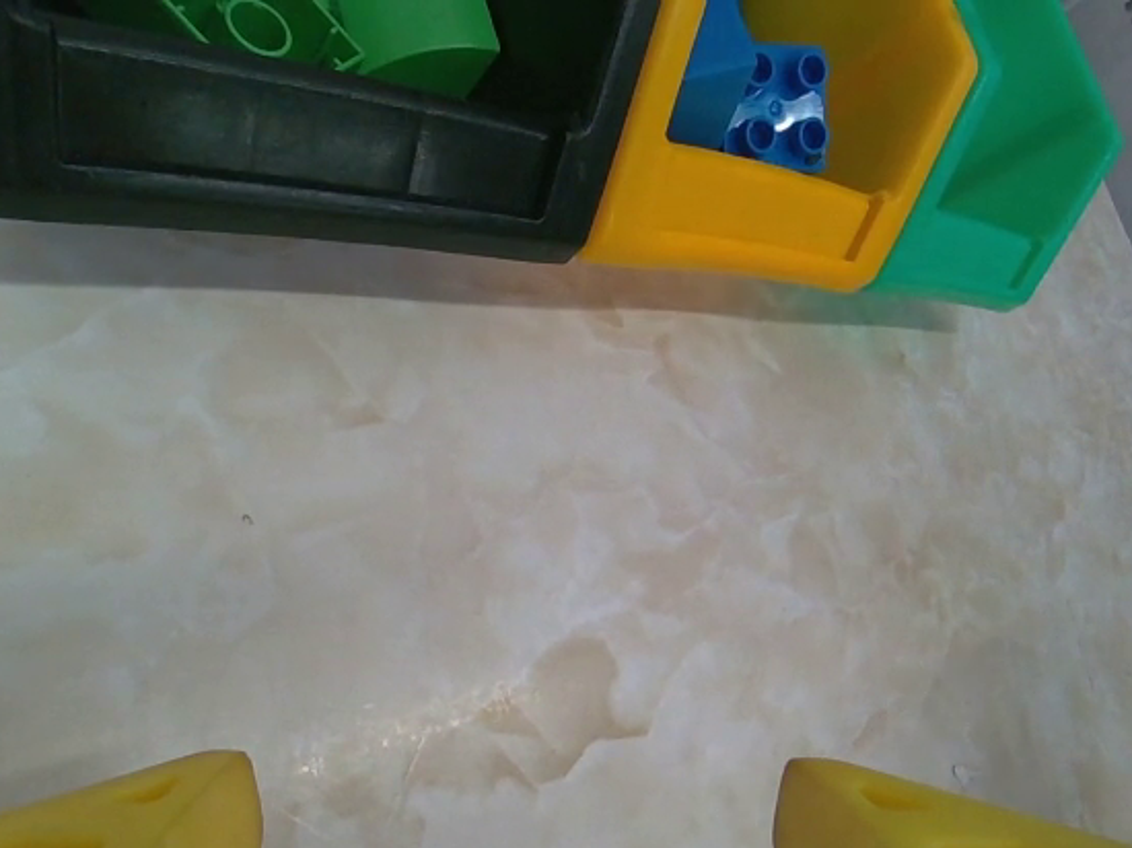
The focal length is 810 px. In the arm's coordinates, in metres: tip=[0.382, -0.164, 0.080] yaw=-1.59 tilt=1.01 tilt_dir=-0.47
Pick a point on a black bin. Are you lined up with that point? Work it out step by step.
Black bin: pixel (278, 145)
Where the gripper would land if lowered vertically: (307, 814)
Error right in the picture ~ -0.033 m
Error up in the picture ~ 0.104 m
Picture right, in the arm's axes = (cos(yaw), sin(yaw)) = (cos(-1.59), sin(-1.59)) = (-0.019, -1.000)
Picture up, in the arm's axes = (-sin(yaw), cos(yaw)) = (1.000, -0.019)
Move = error right * picture right + error up * picture up = -0.033 * (-0.019, -1.000) + 0.104 * (1.000, -0.019) = (0.105, 0.031) m
New position = tip + move = (0.382, -0.164) + (0.105, 0.031) = (0.487, -0.133) m
Distance to move = sqrt(0.105**2 + 0.031**2) = 0.109 m
Lined up (within 0.02 m)? 0.109 >= 0.02, so no
